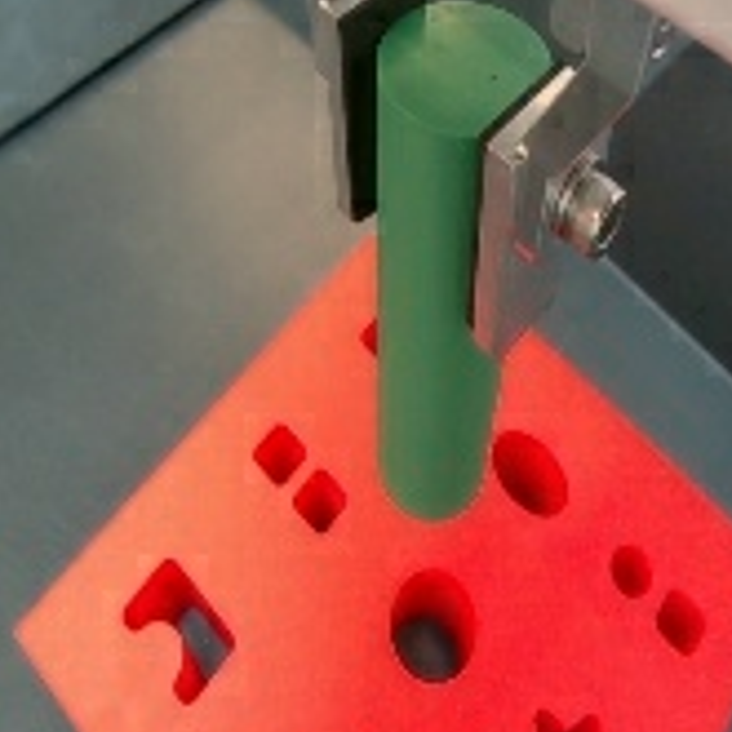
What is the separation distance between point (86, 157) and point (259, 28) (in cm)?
13.7

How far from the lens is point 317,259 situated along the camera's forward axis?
41.3 cm

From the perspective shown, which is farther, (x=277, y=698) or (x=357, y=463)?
(x=357, y=463)

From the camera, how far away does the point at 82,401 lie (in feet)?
1.23

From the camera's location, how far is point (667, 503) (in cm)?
30.2

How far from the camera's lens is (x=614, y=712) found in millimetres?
266

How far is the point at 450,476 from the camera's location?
18.0 cm

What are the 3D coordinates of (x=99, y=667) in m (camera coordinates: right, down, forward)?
(-0.102, 0.087, 0.271)

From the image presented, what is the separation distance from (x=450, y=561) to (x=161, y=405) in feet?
0.56

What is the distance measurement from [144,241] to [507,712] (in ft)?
0.94

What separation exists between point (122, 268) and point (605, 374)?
0.28 metres

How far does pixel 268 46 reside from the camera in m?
0.48

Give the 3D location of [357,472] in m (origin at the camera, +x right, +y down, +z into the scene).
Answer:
(-0.004, 0.035, 0.305)

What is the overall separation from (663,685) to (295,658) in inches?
5.83

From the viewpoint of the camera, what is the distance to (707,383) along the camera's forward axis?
384 millimetres

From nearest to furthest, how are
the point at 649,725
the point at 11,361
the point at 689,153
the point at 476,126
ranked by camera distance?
the point at 476,126, the point at 649,725, the point at 689,153, the point at 11,361

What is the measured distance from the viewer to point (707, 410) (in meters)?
0.38

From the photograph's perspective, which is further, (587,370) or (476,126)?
(587,370)

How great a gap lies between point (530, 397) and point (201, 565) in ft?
0.51

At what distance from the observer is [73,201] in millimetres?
427

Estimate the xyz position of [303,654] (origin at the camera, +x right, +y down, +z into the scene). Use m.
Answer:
(-0.024, 0.086, 0.274)

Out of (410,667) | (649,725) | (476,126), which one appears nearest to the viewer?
(476,126)
